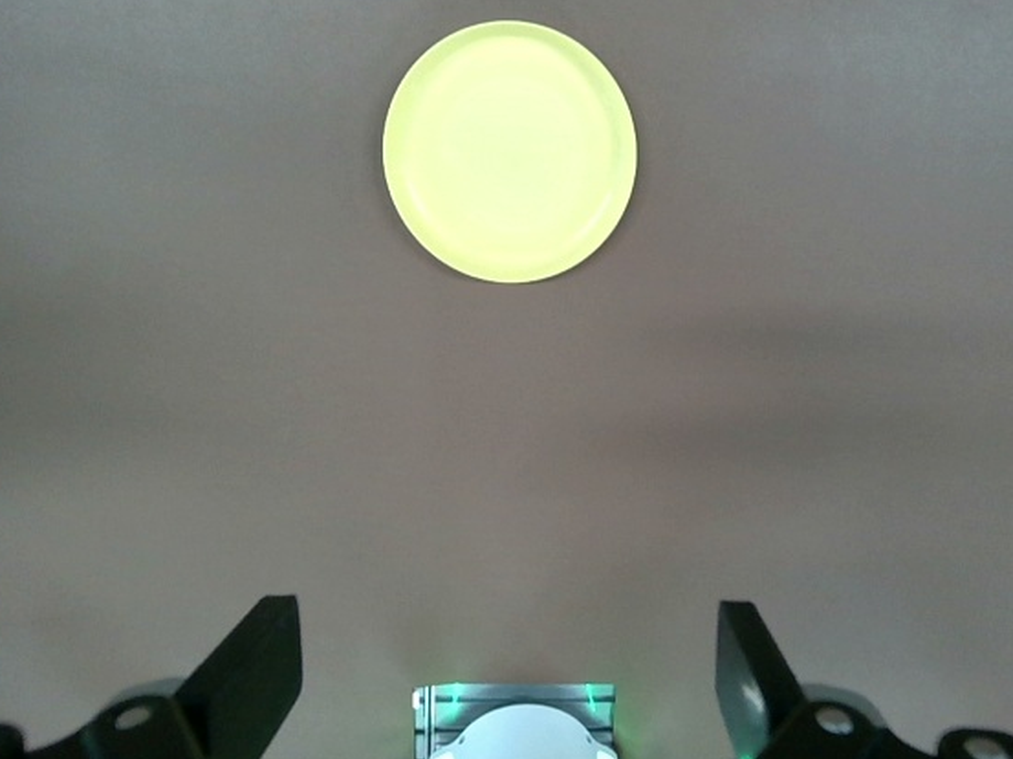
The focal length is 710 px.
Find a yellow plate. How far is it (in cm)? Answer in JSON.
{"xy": [508, 129], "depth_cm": 52.2}
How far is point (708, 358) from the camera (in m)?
0.590
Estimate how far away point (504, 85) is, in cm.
51.2
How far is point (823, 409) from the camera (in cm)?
61.1
